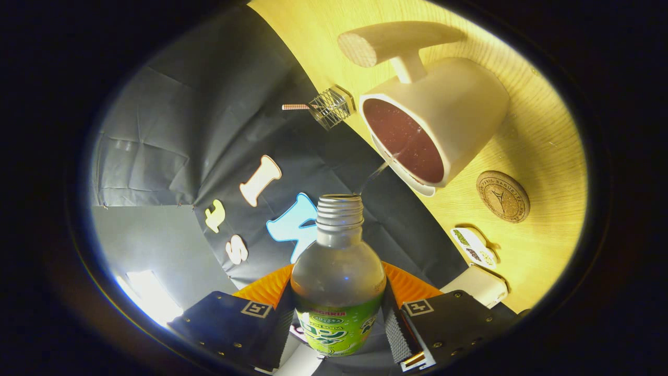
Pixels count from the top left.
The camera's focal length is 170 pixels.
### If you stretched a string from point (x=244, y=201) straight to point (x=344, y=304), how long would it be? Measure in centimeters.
94.3 cm

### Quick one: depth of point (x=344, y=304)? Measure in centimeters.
8.2 cm

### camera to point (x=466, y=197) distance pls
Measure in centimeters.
22.4 cm

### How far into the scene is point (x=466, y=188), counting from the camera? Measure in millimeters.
211 mm

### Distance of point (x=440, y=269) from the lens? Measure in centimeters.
53.2 cm

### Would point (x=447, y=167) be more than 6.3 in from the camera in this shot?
No

